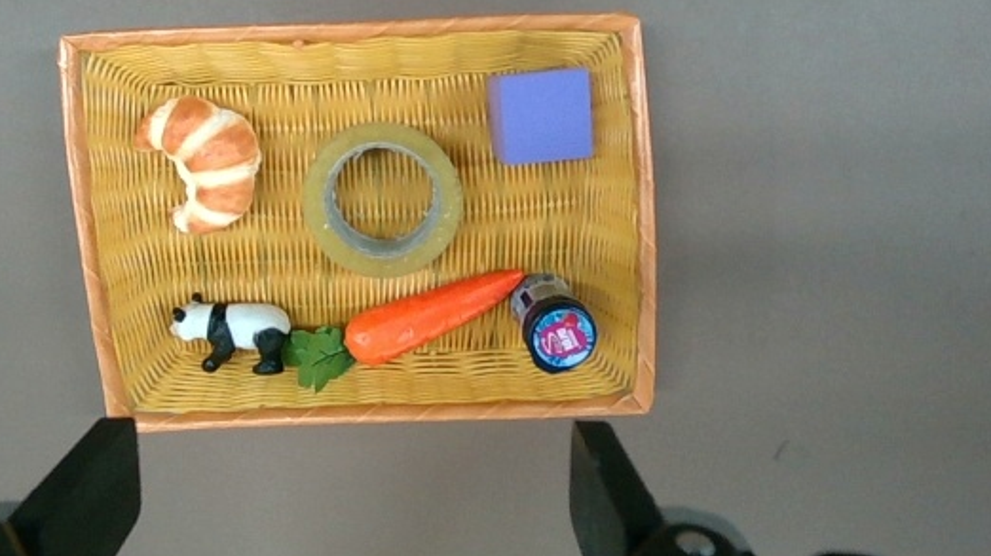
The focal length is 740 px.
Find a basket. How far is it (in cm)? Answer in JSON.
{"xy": [574, 221], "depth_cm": 56.5}
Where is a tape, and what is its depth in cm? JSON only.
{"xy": [359, 253], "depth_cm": 52.4}
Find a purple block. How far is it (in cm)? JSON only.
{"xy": [540, 111], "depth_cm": 49.8}
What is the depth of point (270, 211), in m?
0.568
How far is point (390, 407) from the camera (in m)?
0.529
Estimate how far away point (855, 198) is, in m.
0.575
